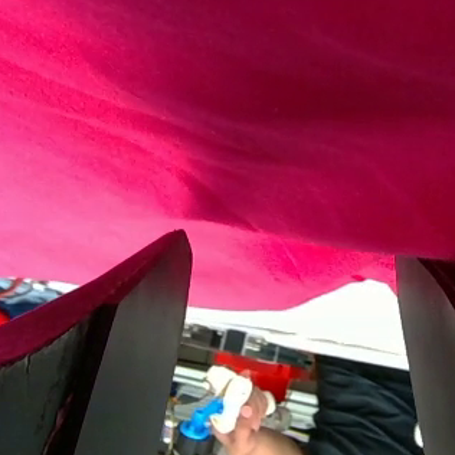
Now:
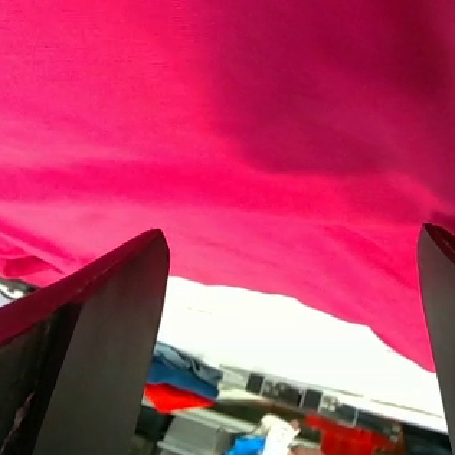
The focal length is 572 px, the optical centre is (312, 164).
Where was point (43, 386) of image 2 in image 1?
on the gripper
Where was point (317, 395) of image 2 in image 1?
[240, 335]
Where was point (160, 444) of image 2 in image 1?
hidden
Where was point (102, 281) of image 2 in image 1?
on the gripper
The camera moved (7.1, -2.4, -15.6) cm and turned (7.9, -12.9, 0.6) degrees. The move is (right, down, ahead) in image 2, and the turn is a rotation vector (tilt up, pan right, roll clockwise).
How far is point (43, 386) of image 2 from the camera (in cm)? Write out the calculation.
In image 1: it moves with the camera, so can't triangulate
Depth ≈ 8.1 cm
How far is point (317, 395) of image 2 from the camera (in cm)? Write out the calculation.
In image 1: (240, 335)
Lens distortion: small
Without the rotation = (240, 335) rotated by (-7.9, 12.9, -0.6) degrees = (371, 425)
Shift in x = 371 - 317 = 54 px
Pixels from centre = 371 - 312 = 59 px
Depth = (focal length * move right - pixels from centre * move ahead) / shift = (572 * 7.1 - 59 * (-15.6)) / 54 = (4061.2 - (-920.4)) / 54 = 4981.6 / 54 = 92.3 cm
